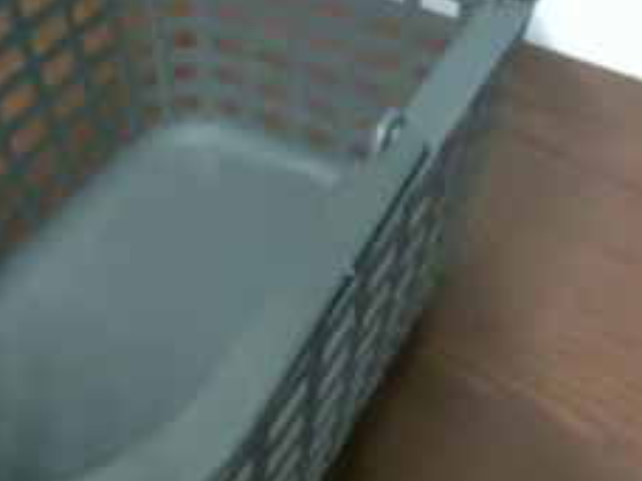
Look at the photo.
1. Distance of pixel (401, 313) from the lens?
0.437 meters
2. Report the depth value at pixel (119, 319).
0.533 meters
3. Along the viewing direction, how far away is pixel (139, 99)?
0.614 meters
